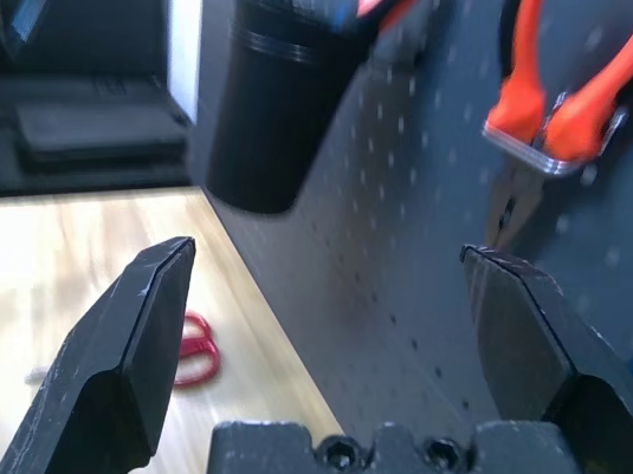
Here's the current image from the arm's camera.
Do you think the surface at (446, 385) or the surface at (208, 122) is closer to the camera?
Answer:
The surface at (446, 385).
how far away is the surface at (354, 234) from the camera in this shot
Use inches.
Answer:
14 inches.
What's the z-distance of the surface at (502, 362) from the camera, in inches?
Answer:
4 inches.
dist the surface at (354, 234) to the surface at (540, 150), in inches?
Answer:
7 inches.
Judge whether the surface at (372, 306) lies more than 6 inches away from the camera. True or false?
Answer:
True.
Of the surface at (485, 433) and the surface at (540, 150), which is a longer way from the camera?
Answer:
The surface at (540, 150).
distance the surface at (502, 362) and the surface at (372, 306)
Use inches.
Answer:
10 inches.
Length of the straight line joining the surface at (485, 433) and the surface at (446, 385), in inches?
Answer:
9 inches.
